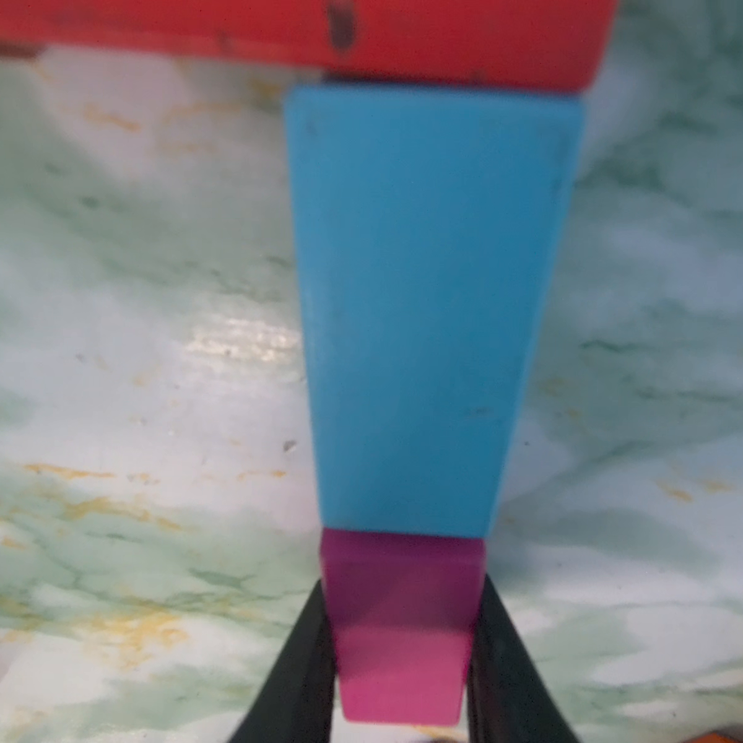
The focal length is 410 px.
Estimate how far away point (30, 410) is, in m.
0.077
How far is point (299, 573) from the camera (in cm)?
9.8
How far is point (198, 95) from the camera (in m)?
0.050
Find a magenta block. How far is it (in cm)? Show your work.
Position in the image: (404, 584)
Edge pixels: (330, 624), (472, 634)
Apparent size = sqrt((472 - 330)^2 + (634 - 624)^2) = 142 px
Physical size: about 2.7 cm
Distance = focal length * physical size / apparent size = 410 * 2.7 / 142 = 7.8 cm
